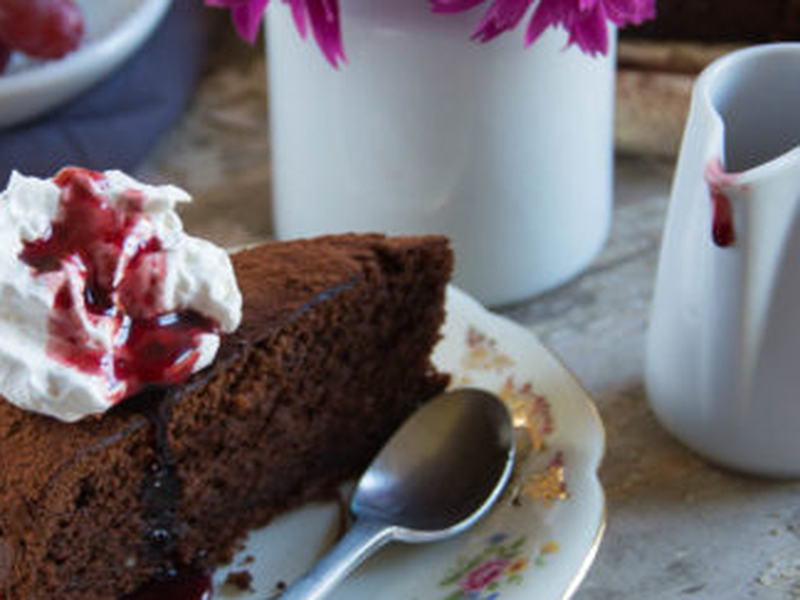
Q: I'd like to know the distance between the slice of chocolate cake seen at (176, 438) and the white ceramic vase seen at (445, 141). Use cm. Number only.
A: 11.3
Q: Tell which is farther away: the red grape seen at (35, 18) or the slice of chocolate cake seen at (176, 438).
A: red grape
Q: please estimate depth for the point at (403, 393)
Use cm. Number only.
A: 57.1
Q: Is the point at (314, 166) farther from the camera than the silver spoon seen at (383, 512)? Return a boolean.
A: True
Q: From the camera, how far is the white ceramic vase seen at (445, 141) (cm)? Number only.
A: 58.3
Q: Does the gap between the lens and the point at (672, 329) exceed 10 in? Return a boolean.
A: True
